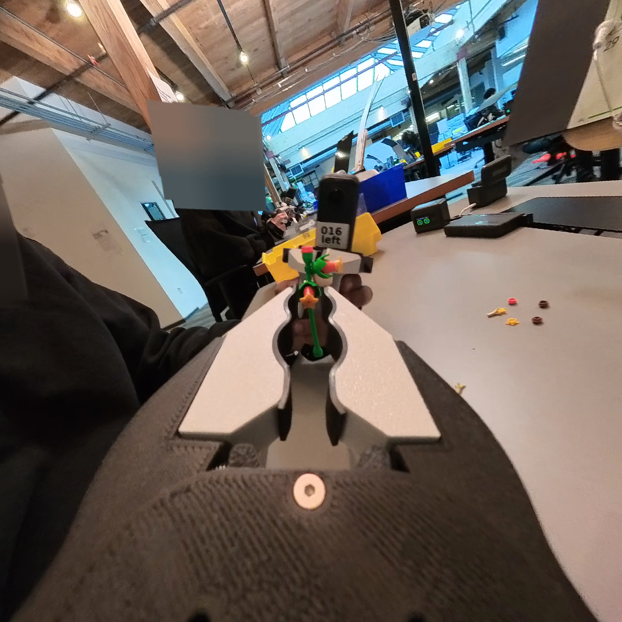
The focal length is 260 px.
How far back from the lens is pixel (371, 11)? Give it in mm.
4855 millimetres.
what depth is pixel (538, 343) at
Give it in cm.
It's 22.3 centimetres away.
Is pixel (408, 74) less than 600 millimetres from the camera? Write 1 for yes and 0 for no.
0
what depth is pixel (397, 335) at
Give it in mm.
I'd estimate 320 millimetres.
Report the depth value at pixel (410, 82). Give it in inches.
53.8 inches or so.
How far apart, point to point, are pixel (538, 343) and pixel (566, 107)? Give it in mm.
Around 217 millimetres.
